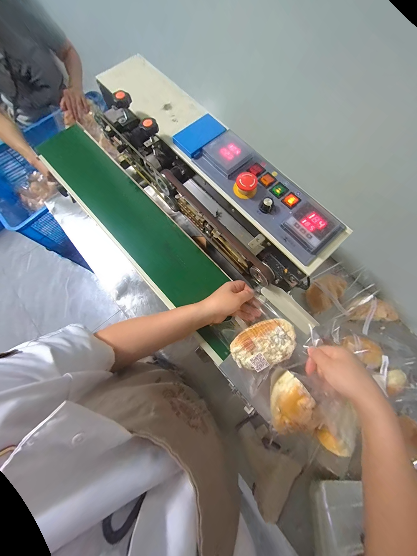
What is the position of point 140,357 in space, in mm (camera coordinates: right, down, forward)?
(-122, 141, 363)

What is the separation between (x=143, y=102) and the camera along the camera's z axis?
1.618 ft

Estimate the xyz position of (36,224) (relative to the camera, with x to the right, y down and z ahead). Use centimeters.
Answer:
(-61.4, -19.0, 72.6)

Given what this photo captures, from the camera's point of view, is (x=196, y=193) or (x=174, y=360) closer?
(x=196, y=193)

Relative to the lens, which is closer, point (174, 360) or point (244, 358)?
point (244, 358)

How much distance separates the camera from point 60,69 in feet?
2.892

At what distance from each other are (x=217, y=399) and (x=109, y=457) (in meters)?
0.534

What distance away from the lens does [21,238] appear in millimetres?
1344

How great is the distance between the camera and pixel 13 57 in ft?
2.464

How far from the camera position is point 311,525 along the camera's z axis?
44.3cm

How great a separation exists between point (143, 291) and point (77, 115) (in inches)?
33.33

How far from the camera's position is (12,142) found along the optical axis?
85.1cm

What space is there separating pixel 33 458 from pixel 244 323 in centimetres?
34.0

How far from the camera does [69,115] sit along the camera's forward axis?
84.8cm

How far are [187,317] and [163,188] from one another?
0.304 meters

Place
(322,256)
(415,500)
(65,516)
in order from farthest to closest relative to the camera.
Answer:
(322,256) > (415,500) > (65,516)

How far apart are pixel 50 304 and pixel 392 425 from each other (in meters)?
1.670

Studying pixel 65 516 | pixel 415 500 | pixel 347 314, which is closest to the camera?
pixel 65 516

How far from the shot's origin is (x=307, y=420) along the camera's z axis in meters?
0.303

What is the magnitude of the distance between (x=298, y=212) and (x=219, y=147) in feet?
0.667

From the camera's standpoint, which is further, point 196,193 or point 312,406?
point 196,193

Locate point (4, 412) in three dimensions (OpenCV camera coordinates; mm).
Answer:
(-174, 115, 174)

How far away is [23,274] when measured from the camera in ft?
4.594
